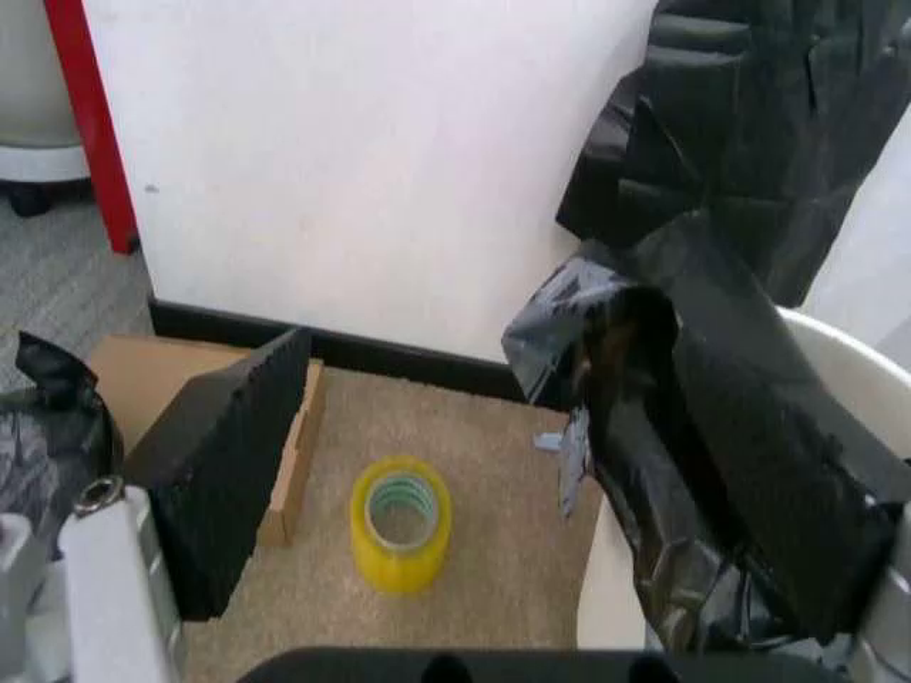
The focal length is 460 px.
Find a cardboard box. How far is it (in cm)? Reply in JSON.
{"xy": [140, 370], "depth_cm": 58.5}
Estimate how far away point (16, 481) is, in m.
0.399
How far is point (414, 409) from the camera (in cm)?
68.8
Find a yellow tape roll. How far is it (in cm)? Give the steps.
Pixel: (393, 568)
Opposite edges: (350, 524), (450, 524)
Apparent span = 450 - 350 = 100 px
Real span ≈ 11.5 cm
Distance = focal length × real span / apparent span = 460 × 11.5 / 100 = 52.9 cm
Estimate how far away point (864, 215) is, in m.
0.557
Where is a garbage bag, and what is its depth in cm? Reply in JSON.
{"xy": [757, 114], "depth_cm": 46.2}
